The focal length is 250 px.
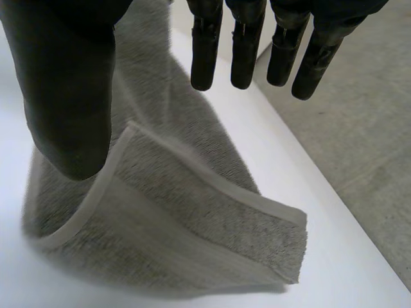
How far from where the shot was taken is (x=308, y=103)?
77.1cm

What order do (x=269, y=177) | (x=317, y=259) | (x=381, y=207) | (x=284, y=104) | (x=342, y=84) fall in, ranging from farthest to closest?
(x=284, y=104)
(x=342, y=84)
(x=381, y=207)
(x=269, y=177)
(x=317, y=259)

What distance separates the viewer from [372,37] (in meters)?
0.68

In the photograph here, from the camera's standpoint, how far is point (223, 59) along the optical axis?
908mm

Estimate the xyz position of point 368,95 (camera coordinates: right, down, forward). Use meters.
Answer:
(0.428, -0.147, 0.648)

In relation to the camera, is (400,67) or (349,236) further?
(400,67)

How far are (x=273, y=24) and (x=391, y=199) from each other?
0.66 m

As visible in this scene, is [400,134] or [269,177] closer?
[269,177]

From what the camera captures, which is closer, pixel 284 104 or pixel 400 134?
pixel 400 134

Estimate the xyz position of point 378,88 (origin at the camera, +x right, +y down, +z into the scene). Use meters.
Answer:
(0.445, -0.160, 0.634)

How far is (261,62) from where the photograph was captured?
0.96 metres

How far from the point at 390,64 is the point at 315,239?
19.85 inches

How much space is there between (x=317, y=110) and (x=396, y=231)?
14.41 inches

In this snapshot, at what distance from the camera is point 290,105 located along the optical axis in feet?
2.70

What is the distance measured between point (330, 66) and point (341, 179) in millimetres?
337

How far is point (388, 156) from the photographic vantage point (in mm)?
587

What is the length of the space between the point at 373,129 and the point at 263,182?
0.38 meters

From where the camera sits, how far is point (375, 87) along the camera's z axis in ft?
2.10

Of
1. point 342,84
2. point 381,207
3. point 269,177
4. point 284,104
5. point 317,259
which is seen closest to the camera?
point 317,259

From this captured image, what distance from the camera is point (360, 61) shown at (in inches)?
26.94

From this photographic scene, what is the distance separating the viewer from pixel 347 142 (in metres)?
0.66

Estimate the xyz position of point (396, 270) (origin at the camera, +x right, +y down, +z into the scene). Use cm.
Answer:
(41.0, 25.2, 53.0)

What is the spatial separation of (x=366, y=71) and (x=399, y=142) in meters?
0.21
